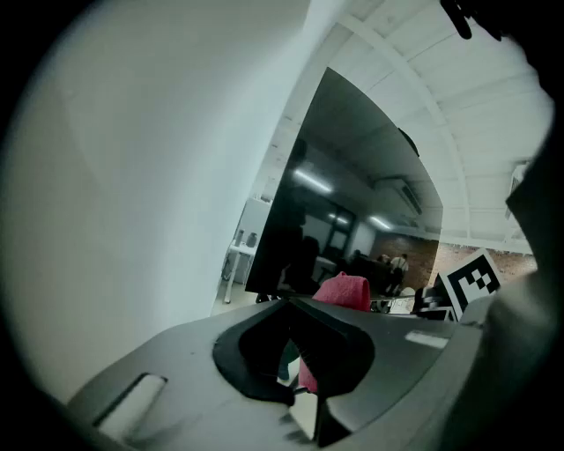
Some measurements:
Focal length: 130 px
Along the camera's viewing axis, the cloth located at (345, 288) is 13.7 centimeters out.
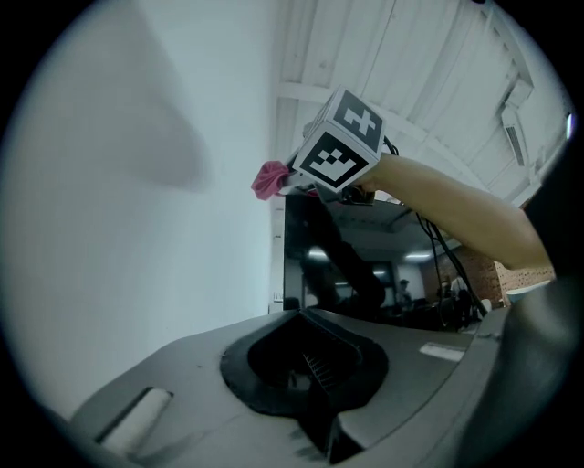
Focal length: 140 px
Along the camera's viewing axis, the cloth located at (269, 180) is 24.0 centimeters out.
